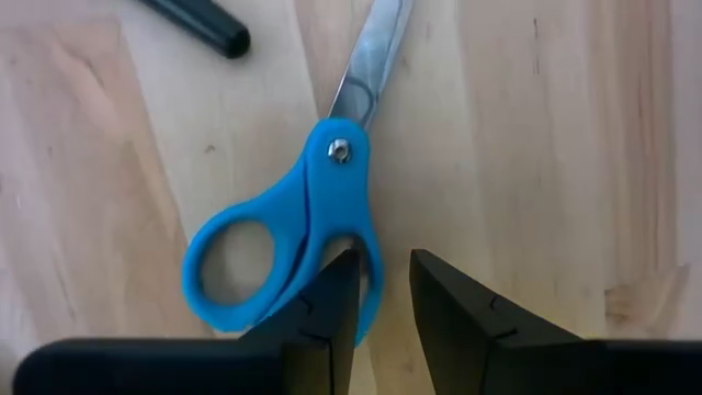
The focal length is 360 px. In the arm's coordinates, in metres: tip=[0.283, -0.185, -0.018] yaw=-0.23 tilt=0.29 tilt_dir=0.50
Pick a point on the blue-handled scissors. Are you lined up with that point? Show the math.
Blue-handled scissors: pixel (297, 235)
Spot straight below the gripper: (386, 263)
Gap right in the picture ≈ -0.026 m
Gap up in the picture ≈ 0.012 m
Picture right, in the arm's axes = (cos(yaw), sin(yaw)) = (cos(-0.23), sin(-0.23)) = (0.974, -0.228)
Picture up, in the arm's axes = (-sin(yaw), cos(yaw)) = (0.228, 0.974)
Move = gap right × picture right + gap up × picture up = -0.026 × (0.974, -0.228) + 0.012 × (0.228, 0.974) = (-0.023, 0.018) m
Goal = tip + move = (0.283, -0.185) + (-0.023, 0.018) = (0.260, -0.167) m
Length of the move = √((-0.023)² + 0.018²) = 0.029 m
Lined up (within 0.02 m)? 0.029 ≥ 0.02, so no
